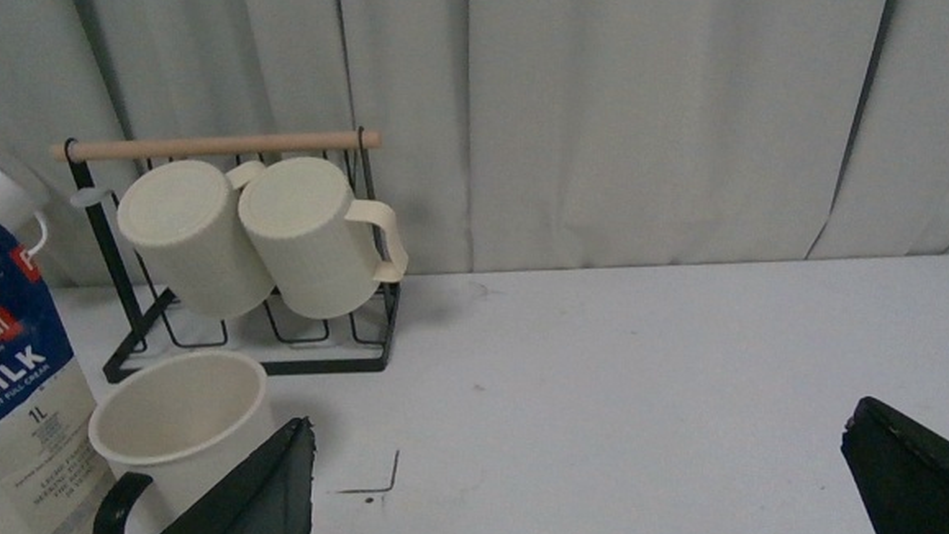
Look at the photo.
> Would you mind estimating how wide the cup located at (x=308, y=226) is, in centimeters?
8.9
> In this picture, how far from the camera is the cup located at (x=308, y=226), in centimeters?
42.4
